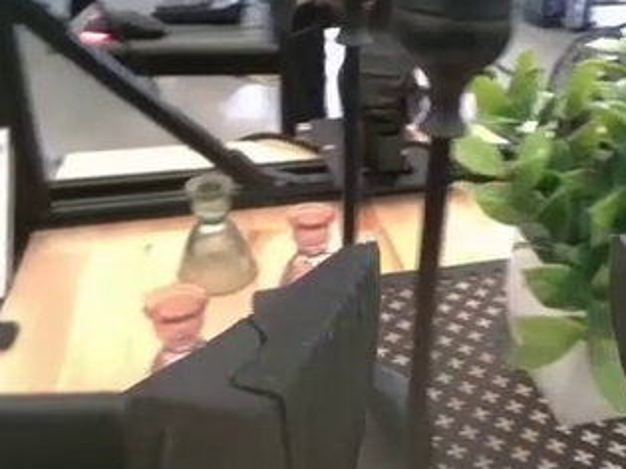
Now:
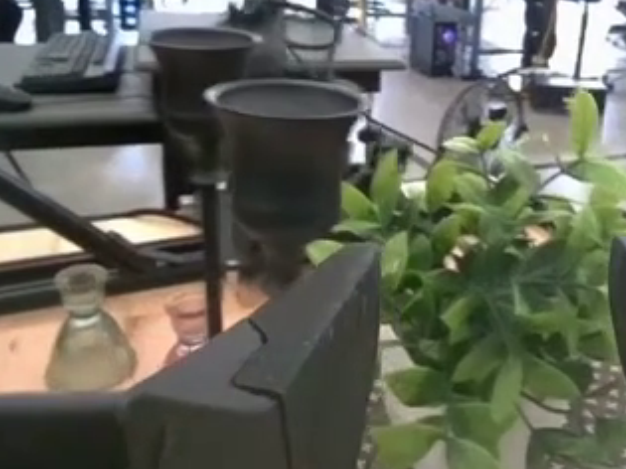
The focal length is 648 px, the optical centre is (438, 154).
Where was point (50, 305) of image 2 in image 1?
[182, 213]
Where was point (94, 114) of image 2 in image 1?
[220, 43]
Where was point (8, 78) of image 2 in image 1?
[145, 8]
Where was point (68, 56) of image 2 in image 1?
out of view
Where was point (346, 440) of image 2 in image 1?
on the gripper
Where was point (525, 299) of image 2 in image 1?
out of view
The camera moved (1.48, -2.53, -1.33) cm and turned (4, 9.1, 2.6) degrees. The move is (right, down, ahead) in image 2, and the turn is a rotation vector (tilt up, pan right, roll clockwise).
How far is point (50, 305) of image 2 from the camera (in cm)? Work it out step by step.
Same point in image 1: (182, 213)
Lens distortion: small
Corrected for the turn = (182, 213) rotated by (-4, -9.1, -2.6) degrees = (55, 281)
Disparity in y = 281 - 305 = -24 px
Pixels from centre = 281 - 154 = 127 px
Depth = (focal length · move down - pixels from centre · move ahead) / disparity = (648 · (-2.53) - 127 · (-1.33)) / (-24) = (-1639.44 - (-168.91)) / (-24) = -1470.53 / (-24) = 61.3 cm
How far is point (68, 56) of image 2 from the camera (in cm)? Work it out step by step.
Same point in image 1: out of view, so can't triangulate
Depth by eye ≈ 118.9 cm
